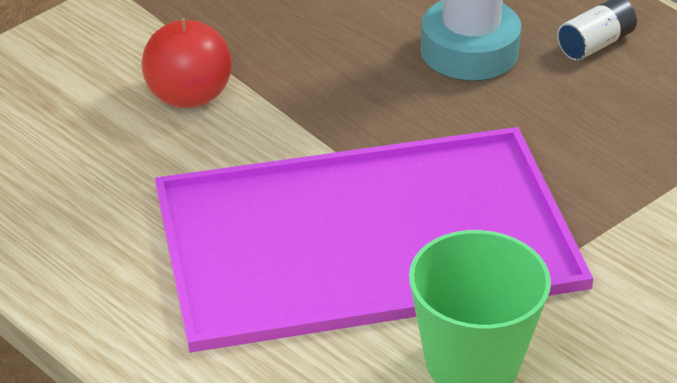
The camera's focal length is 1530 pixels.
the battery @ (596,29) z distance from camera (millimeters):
1249
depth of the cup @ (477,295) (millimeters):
1015
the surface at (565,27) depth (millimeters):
1254
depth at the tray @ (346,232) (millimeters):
1100
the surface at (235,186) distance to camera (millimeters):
1139
